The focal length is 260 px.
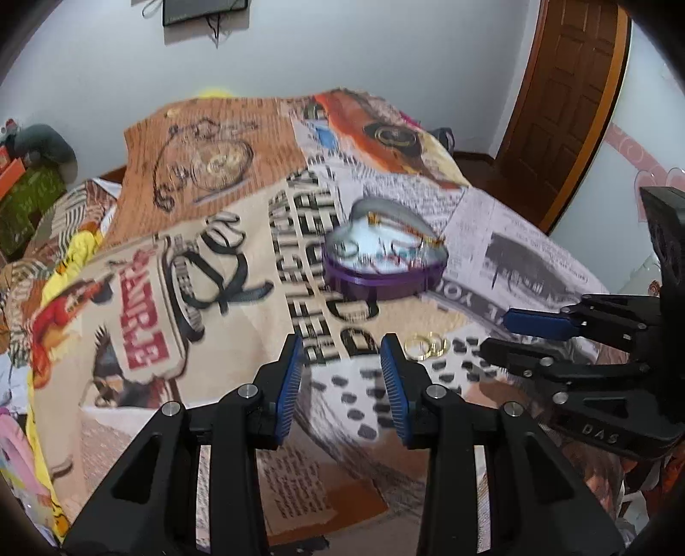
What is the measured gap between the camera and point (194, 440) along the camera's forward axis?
0.06 metres

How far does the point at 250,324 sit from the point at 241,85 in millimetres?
1340

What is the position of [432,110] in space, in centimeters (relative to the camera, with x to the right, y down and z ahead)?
(59.2, -110.0, 142.8)

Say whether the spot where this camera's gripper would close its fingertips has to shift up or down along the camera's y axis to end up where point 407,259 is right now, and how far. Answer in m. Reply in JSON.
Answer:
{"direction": "up", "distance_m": 0.048}

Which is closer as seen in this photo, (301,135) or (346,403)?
(346,403)

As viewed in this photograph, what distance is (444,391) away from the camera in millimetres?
75

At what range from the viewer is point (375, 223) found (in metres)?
0.23

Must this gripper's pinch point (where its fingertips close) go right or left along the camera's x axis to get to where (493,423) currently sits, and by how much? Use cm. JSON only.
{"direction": "right", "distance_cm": 4.7}

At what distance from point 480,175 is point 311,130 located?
172.5cm

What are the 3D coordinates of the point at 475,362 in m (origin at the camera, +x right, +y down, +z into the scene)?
(0.097, 0.063, 0.168)

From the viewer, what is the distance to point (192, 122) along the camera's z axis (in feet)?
1.40

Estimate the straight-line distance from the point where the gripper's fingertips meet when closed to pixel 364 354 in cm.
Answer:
4.2

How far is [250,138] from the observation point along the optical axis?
45.6 cm

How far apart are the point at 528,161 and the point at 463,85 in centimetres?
74.2

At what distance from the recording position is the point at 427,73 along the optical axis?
1192mm

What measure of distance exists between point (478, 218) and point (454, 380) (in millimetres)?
214

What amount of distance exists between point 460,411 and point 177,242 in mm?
380

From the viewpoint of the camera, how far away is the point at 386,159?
55.5 cm

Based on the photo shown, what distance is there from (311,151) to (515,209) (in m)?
1.64

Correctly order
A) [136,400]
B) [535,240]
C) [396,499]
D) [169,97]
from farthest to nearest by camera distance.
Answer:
[169,97], [535,240], [136,400], [396,499]

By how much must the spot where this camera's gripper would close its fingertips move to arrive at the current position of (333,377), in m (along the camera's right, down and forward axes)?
(-0.005, 0.027, 0.021)

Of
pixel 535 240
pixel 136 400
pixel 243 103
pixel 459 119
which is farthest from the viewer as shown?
pixel 459 119

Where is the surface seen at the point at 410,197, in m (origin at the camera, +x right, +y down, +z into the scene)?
(0.080, -0.093, 0.296)

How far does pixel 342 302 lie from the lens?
204mm

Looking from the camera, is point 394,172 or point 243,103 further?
point 243,103

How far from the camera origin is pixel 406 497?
0.10m

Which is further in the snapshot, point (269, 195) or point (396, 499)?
point (269, 195)
